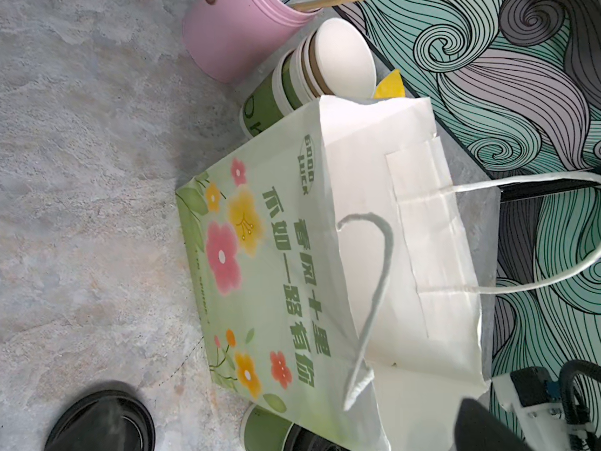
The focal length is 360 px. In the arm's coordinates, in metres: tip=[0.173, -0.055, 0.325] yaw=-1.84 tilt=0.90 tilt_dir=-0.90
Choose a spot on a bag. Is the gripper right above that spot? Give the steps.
Bag: pixel (327, 245)
Where the gripper would land: (88, 324)
Error right in the image ≈ 0.081 m
Error up in the image ≈ 0.052 m
Image right, in the arm's axes = (cos(yaw), sin(yaw)) = (cos(-1.84), sin(-1.84)) = (-0.266, -0.964)
Image up, in the arm's axes = (-sin(yaw), cos(yaw)) = (0.964, -0.266)
Move = error right · image right + error up · image up = 0.081 · (-0.266, -0.964) + 0.052 · (0.964, -0.266) = (0.029, -0.092) m
New position = tip + move = (0.173, -0.055) + (0.029, -0.092) = (0.202, -0.147) m
Distance to move = √(0.029² + (-0.092)²) = 0.096 m
Lined up (within 0.02 m)? 0.096 ≥ 0.02, so no
